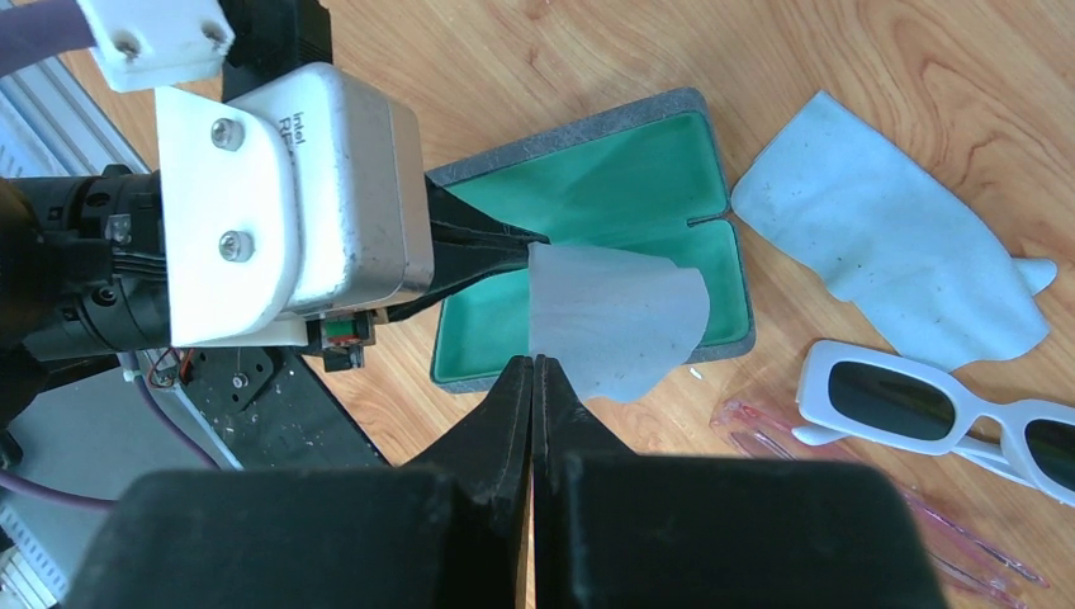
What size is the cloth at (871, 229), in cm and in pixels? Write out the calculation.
Real size ≈ 13.7 cm
Edge pixels: (764, 149), (1030, 348)
Size in the image = √((1030 − 764)² + (348 − 149)²) = 332 px
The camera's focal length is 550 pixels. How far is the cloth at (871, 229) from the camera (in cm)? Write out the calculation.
Depth = focal length × real size ÷ size in the image = 550 × 13.7 ÷ 332 = 22.7 cm
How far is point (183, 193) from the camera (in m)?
0.10
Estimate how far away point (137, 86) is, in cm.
9.1
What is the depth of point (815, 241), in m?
0.25
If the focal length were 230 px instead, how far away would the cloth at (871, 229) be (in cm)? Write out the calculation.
Depth = focal length × real size ÷ size in the image = 230 × 13.7 ÷ 332 = 9.5 cm
